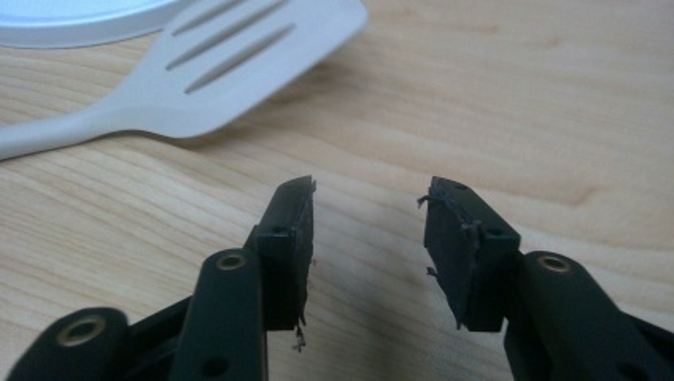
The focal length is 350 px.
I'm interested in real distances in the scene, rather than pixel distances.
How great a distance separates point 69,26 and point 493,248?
220 mm

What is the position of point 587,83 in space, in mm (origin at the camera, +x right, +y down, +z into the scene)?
(127, -54, 174)

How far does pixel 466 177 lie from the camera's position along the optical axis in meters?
0.14

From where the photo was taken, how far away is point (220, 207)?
0.428 ft

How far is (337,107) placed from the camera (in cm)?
16.1

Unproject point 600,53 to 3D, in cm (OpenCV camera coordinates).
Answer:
(14.4, -7.5, 18.8)

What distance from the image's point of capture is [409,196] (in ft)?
0.44

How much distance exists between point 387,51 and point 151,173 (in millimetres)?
130

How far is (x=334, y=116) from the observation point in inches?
6.19

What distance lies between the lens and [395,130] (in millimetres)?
153

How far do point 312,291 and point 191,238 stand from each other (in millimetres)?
48

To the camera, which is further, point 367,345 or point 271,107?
point 271,107

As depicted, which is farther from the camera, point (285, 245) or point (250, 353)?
point (285, 245)

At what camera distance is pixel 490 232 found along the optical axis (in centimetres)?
7.2

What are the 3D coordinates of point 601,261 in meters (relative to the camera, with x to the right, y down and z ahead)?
(0.094, 0.025, 0.122)

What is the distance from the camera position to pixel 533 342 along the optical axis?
0.198ft

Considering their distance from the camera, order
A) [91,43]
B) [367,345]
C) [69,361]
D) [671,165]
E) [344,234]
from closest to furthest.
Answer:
1. [69,361]
2. [367,345]
3. [344,234]
4. [671,165]
5. [91,43]

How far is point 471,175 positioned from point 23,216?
17.2 centimetres

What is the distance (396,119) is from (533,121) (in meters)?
0.06

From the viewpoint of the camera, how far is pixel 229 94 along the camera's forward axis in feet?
0.48

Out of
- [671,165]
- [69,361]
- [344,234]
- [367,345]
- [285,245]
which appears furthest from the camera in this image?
[671,165]

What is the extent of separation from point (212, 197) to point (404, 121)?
0.09 meters

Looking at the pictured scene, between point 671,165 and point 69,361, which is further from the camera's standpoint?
point 671,165
